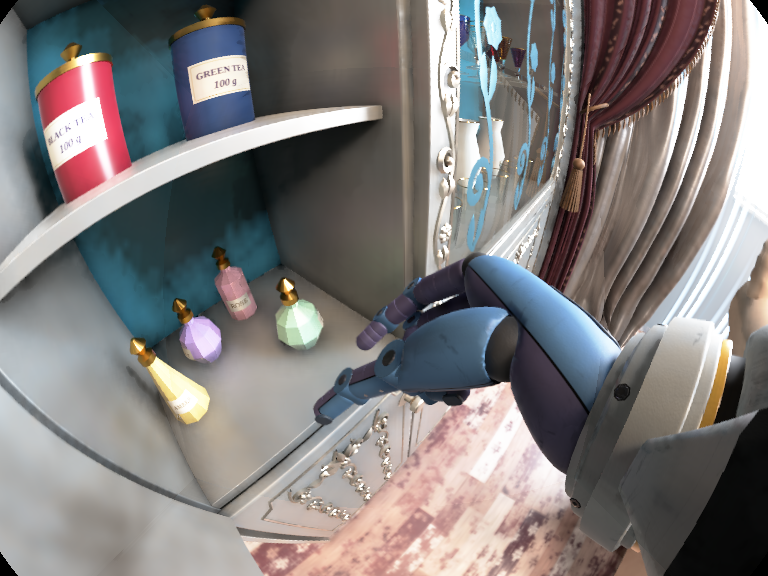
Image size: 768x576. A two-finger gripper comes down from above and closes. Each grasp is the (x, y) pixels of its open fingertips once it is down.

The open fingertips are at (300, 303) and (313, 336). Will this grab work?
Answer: No

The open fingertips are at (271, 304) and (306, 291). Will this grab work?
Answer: Yes

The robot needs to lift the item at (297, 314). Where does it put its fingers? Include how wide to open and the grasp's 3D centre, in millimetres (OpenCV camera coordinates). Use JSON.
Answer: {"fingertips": [[266, 311], [314, 296]], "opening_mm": 60, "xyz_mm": [-108, 18, 313]}

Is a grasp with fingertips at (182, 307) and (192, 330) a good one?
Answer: Yes

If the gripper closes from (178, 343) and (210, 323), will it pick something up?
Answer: No

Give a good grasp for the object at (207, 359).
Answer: [[171, 329], [203, 311]]

